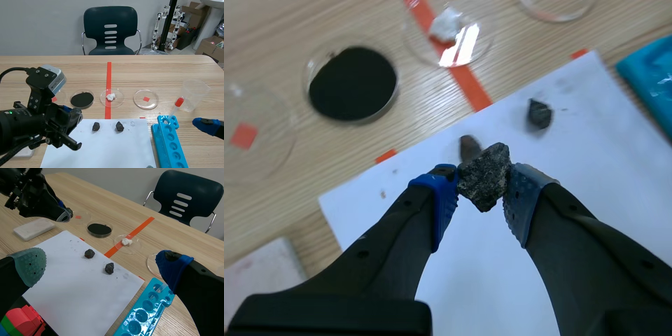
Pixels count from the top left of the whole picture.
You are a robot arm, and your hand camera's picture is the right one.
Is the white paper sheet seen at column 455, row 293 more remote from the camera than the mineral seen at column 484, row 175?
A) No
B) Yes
B
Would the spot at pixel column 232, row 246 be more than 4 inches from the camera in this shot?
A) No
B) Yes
B
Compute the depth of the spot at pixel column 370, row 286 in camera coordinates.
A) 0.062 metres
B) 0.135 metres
A
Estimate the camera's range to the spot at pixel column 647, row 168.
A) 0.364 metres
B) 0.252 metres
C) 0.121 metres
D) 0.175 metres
B
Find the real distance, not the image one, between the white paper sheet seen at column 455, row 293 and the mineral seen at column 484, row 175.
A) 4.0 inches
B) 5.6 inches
B
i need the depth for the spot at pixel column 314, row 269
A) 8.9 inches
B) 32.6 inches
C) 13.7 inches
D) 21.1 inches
A
